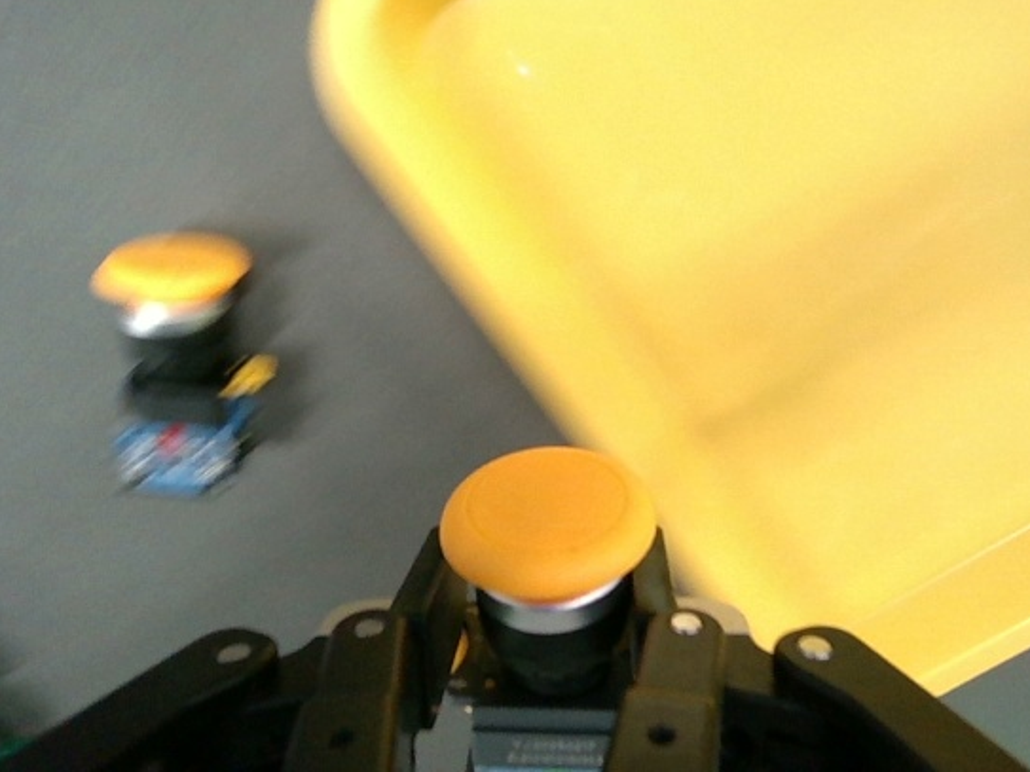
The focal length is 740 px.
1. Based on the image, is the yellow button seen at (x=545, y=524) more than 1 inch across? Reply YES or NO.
YES
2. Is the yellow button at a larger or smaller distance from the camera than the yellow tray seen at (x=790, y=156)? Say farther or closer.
Closer
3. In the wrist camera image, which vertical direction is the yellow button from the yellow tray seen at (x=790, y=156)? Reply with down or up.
Down
